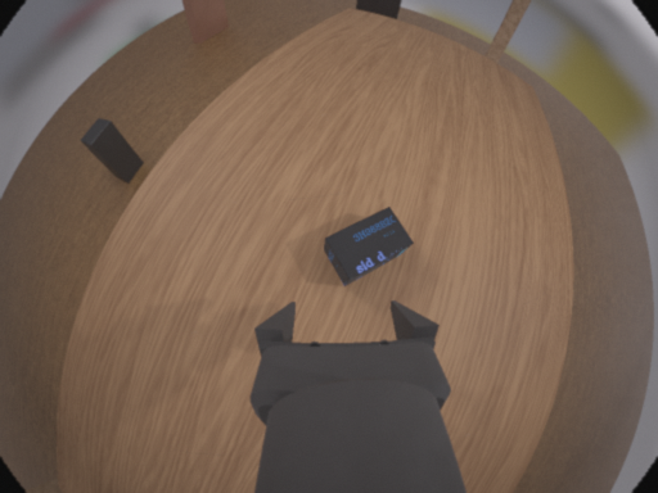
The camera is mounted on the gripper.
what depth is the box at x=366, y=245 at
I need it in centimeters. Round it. 23 cm
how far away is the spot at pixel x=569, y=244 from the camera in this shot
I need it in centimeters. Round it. 30 cm
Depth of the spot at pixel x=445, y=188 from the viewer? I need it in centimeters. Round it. 31 cm
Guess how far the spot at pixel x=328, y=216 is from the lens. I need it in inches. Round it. 11 in
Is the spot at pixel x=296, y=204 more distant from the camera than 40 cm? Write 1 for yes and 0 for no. 0
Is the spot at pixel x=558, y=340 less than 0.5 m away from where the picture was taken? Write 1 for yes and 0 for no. 1
